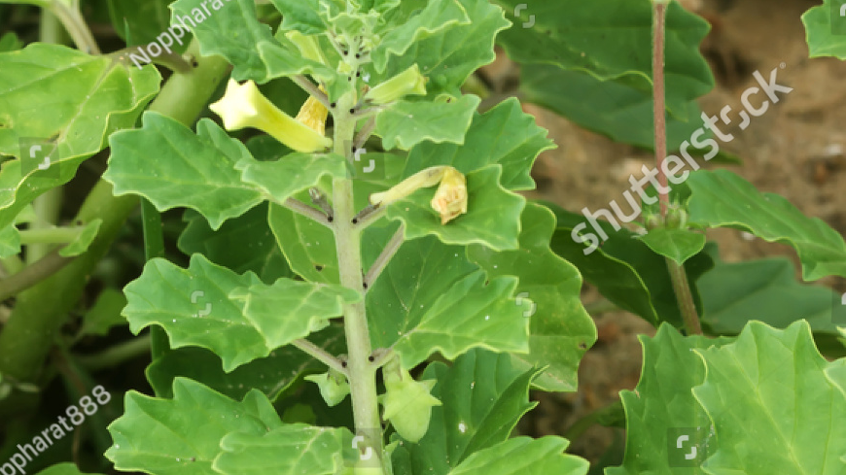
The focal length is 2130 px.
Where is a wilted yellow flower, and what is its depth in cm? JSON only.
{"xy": [264, 118], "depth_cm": 42.4}
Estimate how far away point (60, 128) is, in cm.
54.3
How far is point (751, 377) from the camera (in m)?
0.458
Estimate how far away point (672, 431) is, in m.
0.492
